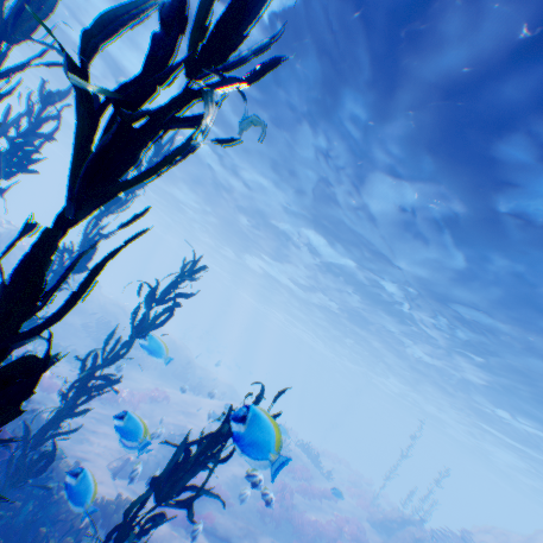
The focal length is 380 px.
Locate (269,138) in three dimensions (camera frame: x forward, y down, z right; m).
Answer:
(14.68, -4.84, -0.06)

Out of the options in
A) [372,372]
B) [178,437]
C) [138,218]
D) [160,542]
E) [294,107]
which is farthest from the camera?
[372,372]

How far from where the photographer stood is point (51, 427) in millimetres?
6207

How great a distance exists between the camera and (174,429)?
18.6 metres

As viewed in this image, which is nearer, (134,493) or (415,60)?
(415,60)

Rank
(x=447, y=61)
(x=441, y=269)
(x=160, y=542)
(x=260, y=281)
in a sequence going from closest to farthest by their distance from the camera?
(x=447, y=61), (x=160, y=542), (x=441, y=269), (x=260, y=281)

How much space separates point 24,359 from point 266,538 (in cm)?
1538

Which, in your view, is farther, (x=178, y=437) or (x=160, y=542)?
(x=178, y=437)

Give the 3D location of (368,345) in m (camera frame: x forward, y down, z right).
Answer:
(33.83, 6.81, 8.91)

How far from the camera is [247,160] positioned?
697 inches

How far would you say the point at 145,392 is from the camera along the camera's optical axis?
66.4 ft

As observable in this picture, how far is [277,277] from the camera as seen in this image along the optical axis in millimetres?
35240

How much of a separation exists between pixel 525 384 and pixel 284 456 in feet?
63.5

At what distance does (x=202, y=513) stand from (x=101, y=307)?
55.2 feet

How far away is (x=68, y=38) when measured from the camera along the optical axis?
20.0m

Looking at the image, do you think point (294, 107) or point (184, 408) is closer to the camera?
point (294, 107)

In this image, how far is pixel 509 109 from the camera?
743 cm

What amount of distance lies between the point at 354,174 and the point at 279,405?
71251 millimetres

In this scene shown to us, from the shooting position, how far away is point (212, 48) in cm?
211

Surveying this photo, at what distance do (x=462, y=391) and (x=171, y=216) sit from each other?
117 feet

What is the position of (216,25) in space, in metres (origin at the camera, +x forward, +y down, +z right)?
(2.08, -1.23, -0.27)

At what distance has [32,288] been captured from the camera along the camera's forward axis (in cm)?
183

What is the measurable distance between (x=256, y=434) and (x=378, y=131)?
362 inches
